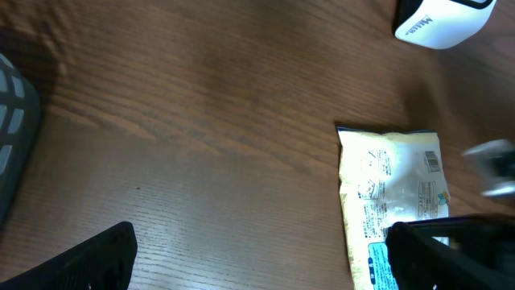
**Question:** If we cropped this photo down to only its right half, would the packet @ (394, 190) still be in it?
**Answer:** yes

**Question:** Which has less clearance from the photo's bottom edge, the packet @ (394, 190) or the white barcode scanner?
**Answer:** the packet

**Question:** If the wrist camera were remounted upside down, on which side of the white barcode scanner would the gripper show up in its photos, left or right?
**Answer:** right

**Question:** To line up the gripper with the white barcode scanner, which way, right or left, should the gripper be moved in the camera's view?
**Answer:** right

